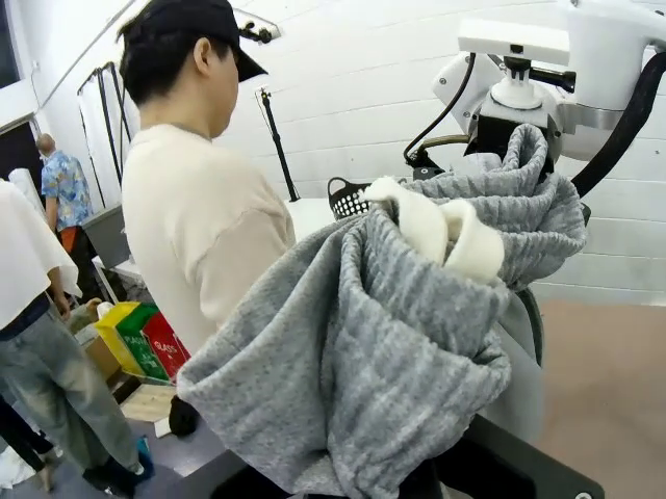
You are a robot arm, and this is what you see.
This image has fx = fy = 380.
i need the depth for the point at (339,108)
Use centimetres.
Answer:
186.8
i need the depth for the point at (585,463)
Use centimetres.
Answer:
41.8
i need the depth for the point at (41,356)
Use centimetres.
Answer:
116.6
